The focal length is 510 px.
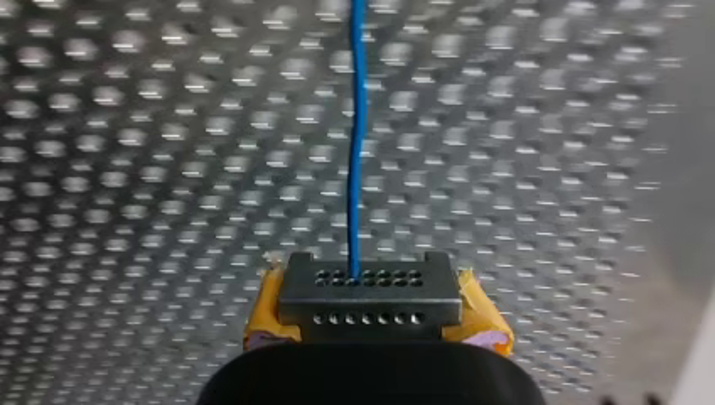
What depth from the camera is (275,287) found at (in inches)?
4.83

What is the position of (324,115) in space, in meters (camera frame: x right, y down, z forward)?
(-0.015, -0.043, 0.215)

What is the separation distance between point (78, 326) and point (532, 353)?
0.28 meters

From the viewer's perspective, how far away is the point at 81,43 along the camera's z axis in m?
0.20

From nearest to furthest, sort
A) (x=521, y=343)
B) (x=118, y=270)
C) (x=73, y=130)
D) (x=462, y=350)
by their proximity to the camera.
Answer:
(x=462, y=350) → (x=73, y=130) → (x=118, y=270) → (x=521, y=343)

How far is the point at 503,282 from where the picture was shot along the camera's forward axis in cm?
27.9

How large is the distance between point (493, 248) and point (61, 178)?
214 mm

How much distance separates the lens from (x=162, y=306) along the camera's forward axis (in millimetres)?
299

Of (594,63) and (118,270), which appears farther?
(118,270)

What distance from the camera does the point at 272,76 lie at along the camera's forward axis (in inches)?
8.03

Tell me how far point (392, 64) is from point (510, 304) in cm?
16.1

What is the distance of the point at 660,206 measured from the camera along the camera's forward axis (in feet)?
0.80

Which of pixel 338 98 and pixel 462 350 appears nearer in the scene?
pixel 462 350

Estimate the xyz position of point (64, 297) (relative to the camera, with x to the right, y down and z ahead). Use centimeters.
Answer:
(-17.2, 4.7, 29.7)

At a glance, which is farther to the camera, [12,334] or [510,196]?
[12,334]

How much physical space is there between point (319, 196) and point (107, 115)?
0.321 ft

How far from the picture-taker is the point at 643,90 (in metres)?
0.20

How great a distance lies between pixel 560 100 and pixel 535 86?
0.043ft

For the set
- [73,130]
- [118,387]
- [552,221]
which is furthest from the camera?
[118,387]

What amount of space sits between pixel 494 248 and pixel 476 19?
0.395 ft

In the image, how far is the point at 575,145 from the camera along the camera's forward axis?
0.22 metres

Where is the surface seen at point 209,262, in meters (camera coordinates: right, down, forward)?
(-0.081, 0.025, 0.276)

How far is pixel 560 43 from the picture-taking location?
193 mm
